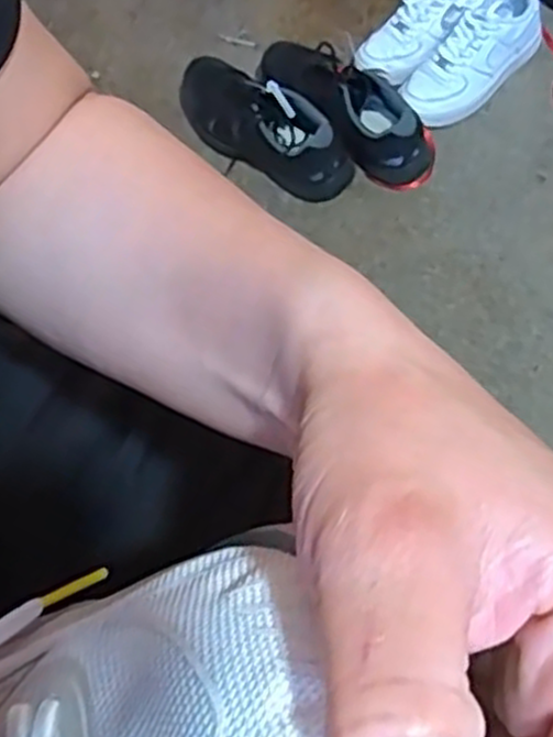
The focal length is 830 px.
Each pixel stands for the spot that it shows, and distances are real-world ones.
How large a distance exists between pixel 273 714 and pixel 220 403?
106mm

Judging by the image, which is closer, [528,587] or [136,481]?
[528,587]

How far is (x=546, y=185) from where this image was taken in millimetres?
1075

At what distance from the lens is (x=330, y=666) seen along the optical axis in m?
0.142

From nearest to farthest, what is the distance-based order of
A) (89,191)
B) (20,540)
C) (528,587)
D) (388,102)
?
(528,587), (89,191), (20,540), (388,102)

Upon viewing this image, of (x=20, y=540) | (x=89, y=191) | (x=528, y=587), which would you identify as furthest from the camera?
(x=20, y=540)

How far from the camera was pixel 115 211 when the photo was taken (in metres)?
0.279

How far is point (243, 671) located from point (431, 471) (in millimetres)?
53

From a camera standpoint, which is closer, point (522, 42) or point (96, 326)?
point (96, 326)

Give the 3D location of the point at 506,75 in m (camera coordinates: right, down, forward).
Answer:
(0.331, -0.425, 1.129)

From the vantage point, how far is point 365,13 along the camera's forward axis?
4.065 feet

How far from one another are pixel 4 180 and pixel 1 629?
0.488 feet

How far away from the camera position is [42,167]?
301 mm

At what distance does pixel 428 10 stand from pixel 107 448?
0.935 m

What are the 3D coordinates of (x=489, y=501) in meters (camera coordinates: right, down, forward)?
(0.041, 0.025, 0.162)

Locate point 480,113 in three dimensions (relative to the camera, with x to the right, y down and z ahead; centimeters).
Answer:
(29.8, -37.5, 115.6)

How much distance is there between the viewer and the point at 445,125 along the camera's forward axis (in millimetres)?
1131

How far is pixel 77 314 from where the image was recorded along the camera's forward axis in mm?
292

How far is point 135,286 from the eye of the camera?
10.59 inches

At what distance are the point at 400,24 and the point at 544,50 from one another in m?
0.228

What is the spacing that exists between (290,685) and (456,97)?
106.8 centimetres

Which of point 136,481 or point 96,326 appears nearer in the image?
point 96,326

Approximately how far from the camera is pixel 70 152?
299 mm
